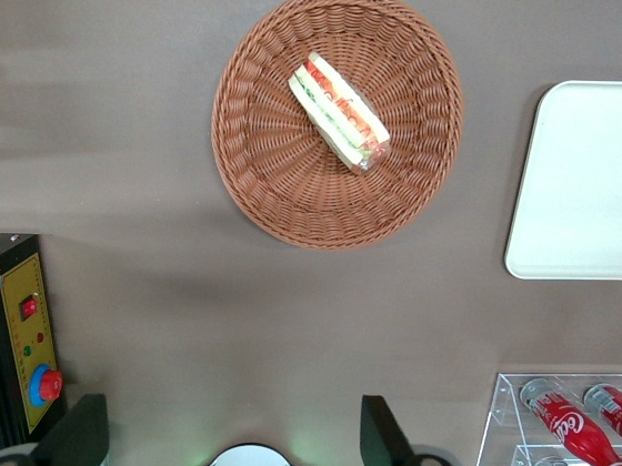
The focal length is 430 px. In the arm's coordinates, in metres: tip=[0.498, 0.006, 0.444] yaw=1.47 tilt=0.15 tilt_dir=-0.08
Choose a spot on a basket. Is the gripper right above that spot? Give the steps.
Basket: at (280, 170)
Going straight down, the gripper lands at: (256, 206)
Offset right in the image: about 0.031 m
Offset up in the image: about 0.041 m
Image right, in the arm's axes = (cos(yaw), sin(yaw)) = (cos(1.47), sin(1.47)) = (0.101, 0.995)
Image up, in the arm's axes = (-sin(yaw), cos(yaw)) = (-0.995, 0.101)
Move = offset right * image right + offset up * image up = 0.031 * (0.101, 0.995) + 0.041 * (-0.995, 0.101) = (-0.038, 0.035) m
Target = tip + move = (0.498, 0.006) + (-0.038, 0.035) = (0.460, 0.041) m
Length of the move = sqrt((-0.038)^2 + 0.035^2) = 0.052 m
Lined up (within 0.02 m)? 0.052 >= 0.02, so no
